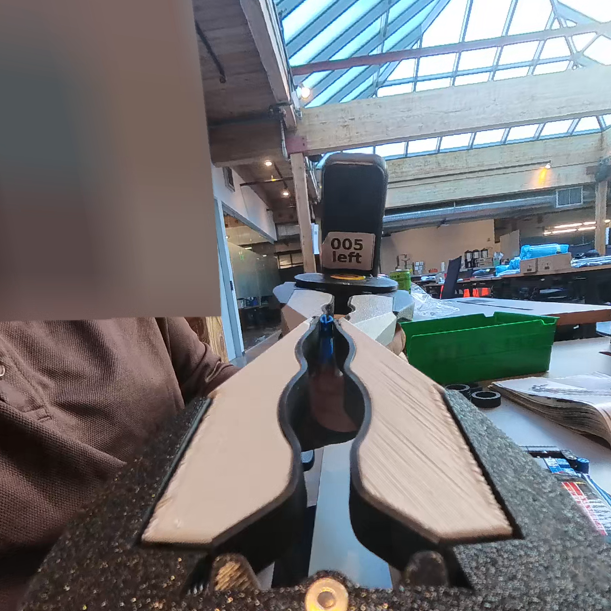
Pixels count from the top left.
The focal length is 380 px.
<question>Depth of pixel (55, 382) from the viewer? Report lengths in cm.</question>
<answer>24.8 centimetres</answer>
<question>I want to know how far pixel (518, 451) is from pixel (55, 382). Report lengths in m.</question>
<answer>0.270 metres</answer>
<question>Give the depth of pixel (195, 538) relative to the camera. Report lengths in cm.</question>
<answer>5.9 centimetres</answer>
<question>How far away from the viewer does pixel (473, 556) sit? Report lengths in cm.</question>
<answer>5.4 centimetres</answer>
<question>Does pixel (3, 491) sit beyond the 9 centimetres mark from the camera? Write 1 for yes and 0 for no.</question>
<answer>1</answer>
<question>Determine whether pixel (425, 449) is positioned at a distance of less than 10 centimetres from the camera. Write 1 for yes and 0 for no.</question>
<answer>1</answer>
